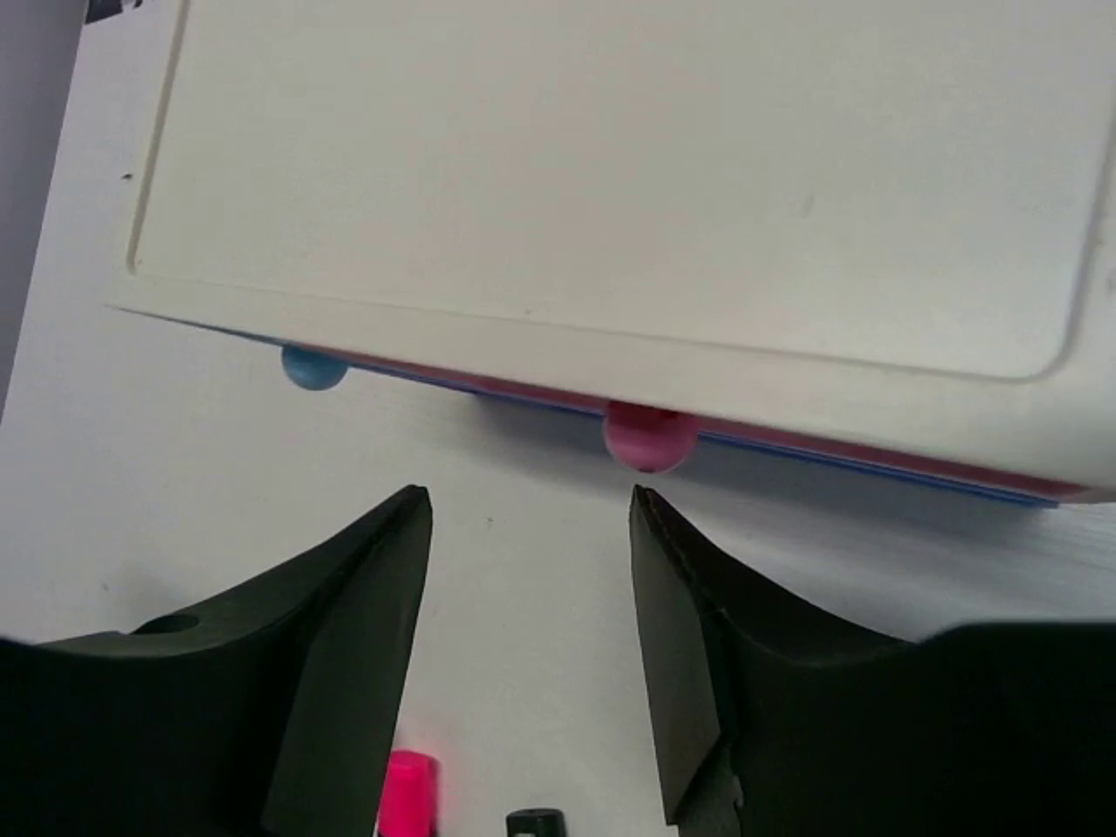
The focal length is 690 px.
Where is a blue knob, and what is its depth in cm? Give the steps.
Pixel: (313, 367)
Opposite edges: (284, 364), (341, 379)
Size in pixels = sqrt((341 - 284)**2 + (379 - 364)**2) = 59 px
True size ~ 1.7 cm
Depth = focal length * true size / size in pixels = 690 * 1.7 / 59 = 19.9 cm
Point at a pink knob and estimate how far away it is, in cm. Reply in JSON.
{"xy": [647, 436], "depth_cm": 13.3}
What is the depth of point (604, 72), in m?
0.108
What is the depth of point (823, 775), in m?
0.052
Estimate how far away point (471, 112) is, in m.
0.122
